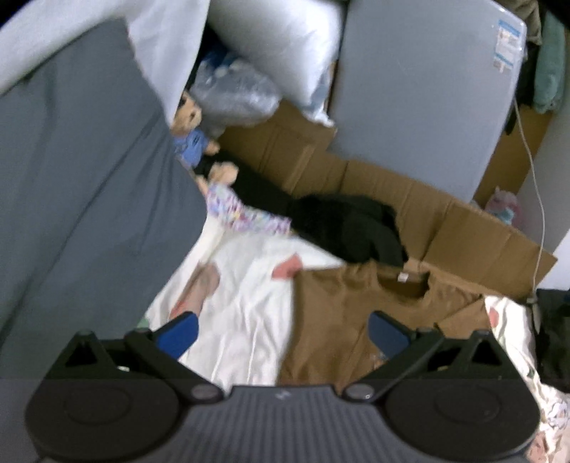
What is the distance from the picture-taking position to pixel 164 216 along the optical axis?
382 millimetres

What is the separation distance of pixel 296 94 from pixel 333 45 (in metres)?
0.156

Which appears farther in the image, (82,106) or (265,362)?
(265,362)

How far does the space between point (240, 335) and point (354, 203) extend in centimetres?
39.0

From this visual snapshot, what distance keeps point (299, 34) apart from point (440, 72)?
0.334 meters

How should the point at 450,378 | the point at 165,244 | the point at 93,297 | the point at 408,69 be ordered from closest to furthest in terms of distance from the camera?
1. the point at 450,378
2. the point at 93,297
3. the point at 165,244
4. the point at 408,69

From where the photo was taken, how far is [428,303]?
554 mm

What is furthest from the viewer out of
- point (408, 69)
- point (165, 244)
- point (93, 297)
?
point (408, 69)

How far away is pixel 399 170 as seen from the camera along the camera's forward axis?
23.88 inches

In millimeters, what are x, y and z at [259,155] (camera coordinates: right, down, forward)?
(-67, -251, 670)

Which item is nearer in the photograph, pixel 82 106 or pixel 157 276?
pixel 82 106

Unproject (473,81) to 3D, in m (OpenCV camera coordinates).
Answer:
(0.444, -0.397, 0.406)

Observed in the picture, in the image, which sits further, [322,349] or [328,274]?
[328,274]

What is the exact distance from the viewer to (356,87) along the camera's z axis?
53.0 centimetres

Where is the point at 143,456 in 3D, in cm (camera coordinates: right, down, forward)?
(-2.8, 4.1, 3.5)

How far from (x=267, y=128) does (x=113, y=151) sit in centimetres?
41.5

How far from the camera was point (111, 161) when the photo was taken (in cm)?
28.3

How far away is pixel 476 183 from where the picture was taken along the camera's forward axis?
56.0 centimetres

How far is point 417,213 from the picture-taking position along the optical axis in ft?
2.061

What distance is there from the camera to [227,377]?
401 mm

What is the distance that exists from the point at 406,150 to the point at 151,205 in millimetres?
569

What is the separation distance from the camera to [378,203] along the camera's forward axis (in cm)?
61.5

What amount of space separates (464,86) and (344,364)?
66.7 cm
